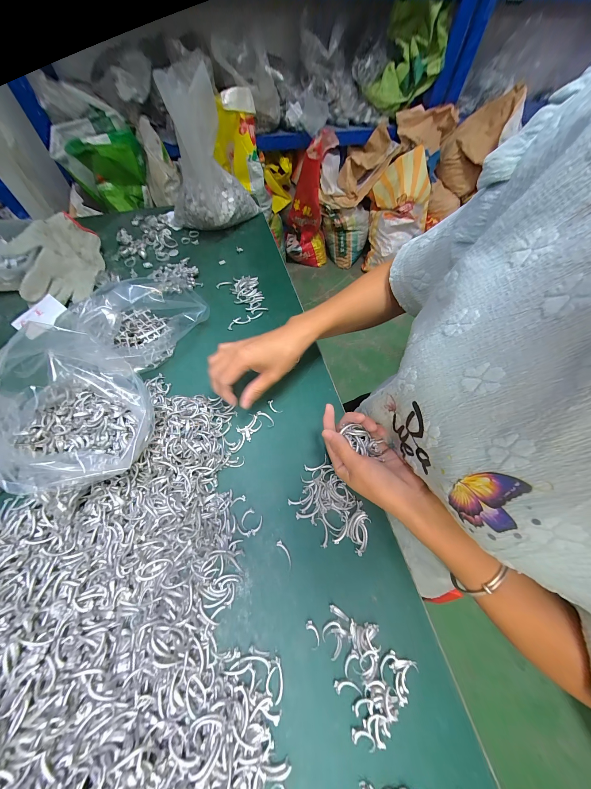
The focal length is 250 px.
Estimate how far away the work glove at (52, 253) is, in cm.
46.0
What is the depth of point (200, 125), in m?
0.426
